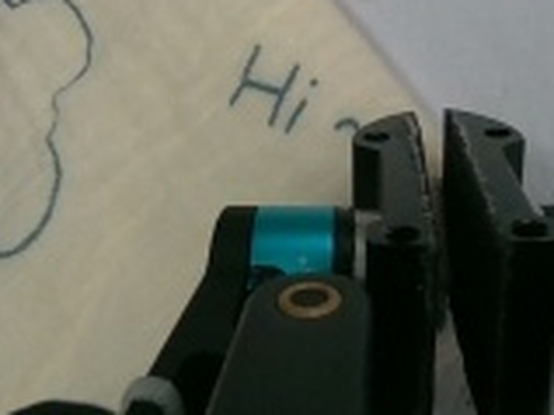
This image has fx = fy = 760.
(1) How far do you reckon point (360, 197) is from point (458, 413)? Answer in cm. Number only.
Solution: 2.9
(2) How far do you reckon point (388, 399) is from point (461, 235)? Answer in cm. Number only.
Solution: 2.1
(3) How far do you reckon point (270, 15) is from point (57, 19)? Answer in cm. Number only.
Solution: 5.1
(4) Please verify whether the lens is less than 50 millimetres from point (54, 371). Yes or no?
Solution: no
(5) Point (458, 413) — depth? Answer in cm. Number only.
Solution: 8.7
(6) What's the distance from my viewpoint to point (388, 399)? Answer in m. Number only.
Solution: 0.083
